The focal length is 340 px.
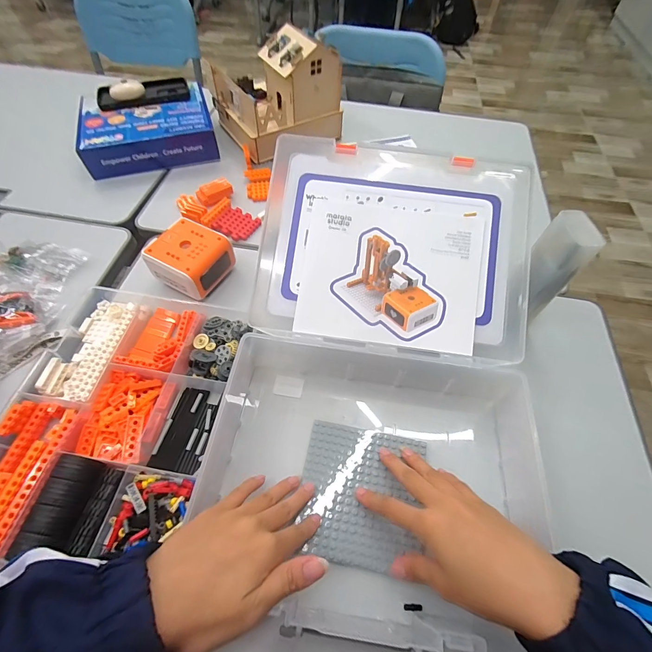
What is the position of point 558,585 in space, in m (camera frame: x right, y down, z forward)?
(0.148, 0.166, 0.220)

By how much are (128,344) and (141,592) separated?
0.916ft

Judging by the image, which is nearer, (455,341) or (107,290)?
(455,341)

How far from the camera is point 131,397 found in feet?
1.255

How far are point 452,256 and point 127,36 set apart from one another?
4.822 ft

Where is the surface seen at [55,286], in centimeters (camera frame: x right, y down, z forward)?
(-37.4, -5.5, 47.6)

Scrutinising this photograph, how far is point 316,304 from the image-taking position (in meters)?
0.388

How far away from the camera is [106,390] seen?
0.376 metres

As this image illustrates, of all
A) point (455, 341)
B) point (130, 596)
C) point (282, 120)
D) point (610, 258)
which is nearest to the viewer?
point (130, 596)

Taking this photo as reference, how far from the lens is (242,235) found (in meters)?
0.547

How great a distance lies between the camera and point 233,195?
1.940ft

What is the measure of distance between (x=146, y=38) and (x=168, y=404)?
4.731 ft

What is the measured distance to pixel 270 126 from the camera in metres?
0.609

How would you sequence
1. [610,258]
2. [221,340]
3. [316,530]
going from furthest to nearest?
[610,258] → [221,340] → [316,530]

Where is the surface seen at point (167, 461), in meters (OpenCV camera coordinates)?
(-0.167, 0.142, 0.362)

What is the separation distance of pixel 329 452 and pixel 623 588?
246 mm

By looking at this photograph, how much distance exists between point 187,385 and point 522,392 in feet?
1.224

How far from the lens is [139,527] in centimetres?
31.2

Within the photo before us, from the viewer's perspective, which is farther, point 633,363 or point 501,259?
point 633,363

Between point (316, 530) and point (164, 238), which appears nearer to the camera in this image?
point (316, 530)

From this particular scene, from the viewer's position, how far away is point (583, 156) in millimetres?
1656

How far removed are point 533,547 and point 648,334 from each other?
1.331 meters

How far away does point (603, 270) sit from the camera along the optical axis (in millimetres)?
1342
